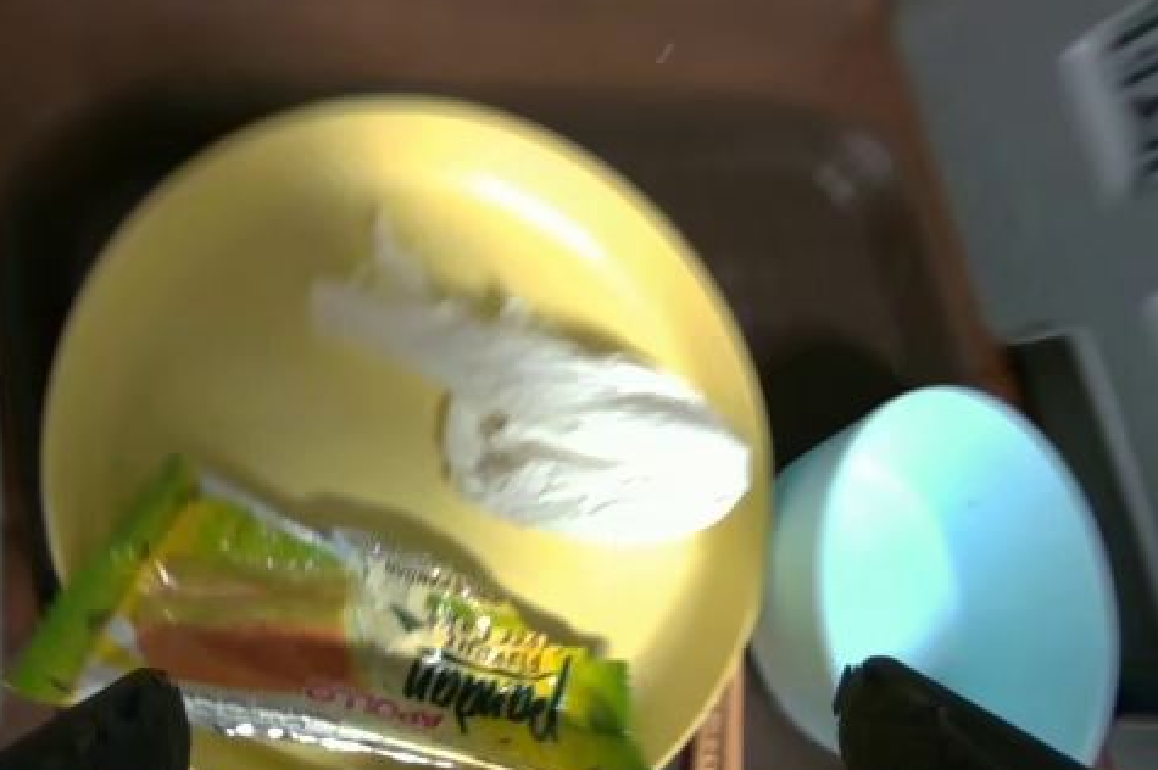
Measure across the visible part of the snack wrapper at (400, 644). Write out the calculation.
Actual size ≈ 13.0 cm
Edge pixels: (77, 572), (626, 695)
Size in the image = √((626 − 77)² + (695 − 572)²) = 563 px
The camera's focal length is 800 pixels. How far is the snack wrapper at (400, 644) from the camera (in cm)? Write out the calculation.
Depth = focal length × actual size ÷ size in the image = 800 × 13.0 ÷ 563 = 18.5 cm
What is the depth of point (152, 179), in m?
0.194
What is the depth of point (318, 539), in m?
0.181
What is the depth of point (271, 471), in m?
0.186
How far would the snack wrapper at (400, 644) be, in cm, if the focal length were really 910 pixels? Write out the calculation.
Depth = focal length × actual size ÷ size in the image = 910 × 13.0 ÷ 563 = 21.0 cm
